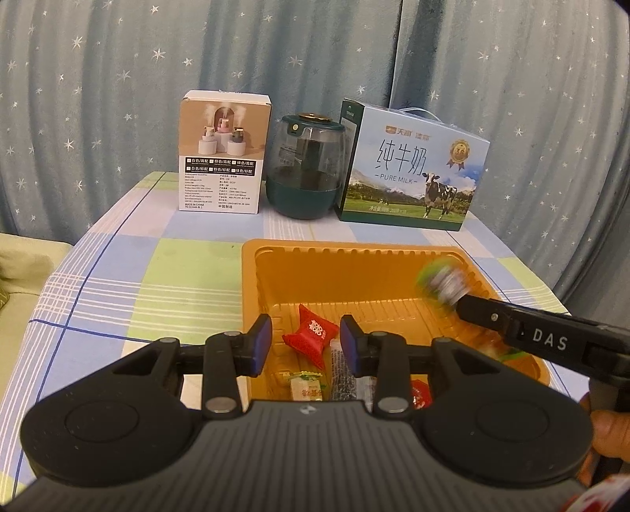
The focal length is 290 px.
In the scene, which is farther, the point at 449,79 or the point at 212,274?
the point at 449,79

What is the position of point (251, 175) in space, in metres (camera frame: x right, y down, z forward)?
(-0.088, -0.115, 0.447)

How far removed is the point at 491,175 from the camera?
2.403 feet

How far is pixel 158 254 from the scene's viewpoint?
0.350 m

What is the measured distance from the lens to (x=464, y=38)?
0.509m

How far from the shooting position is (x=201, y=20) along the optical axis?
0.448 metres

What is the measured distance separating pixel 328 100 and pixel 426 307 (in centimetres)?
46.8

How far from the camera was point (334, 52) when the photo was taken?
0.526 meters

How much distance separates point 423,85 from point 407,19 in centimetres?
16.8

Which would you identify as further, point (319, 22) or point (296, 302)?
point (319, 22)

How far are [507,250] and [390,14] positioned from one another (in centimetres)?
56.1

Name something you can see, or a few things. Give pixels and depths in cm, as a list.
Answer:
- red candy (311, 331): 25.4 cm
- orange tray (252, 276): 25.0 cm

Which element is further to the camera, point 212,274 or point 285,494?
point 212,274

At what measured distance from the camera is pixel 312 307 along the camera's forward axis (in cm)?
32.0

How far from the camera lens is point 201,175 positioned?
0.427 m

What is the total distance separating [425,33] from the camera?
495 mm

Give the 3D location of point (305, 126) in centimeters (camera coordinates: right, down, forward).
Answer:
(-0.3, -18.1, 40.7)

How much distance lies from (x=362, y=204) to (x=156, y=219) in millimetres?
346
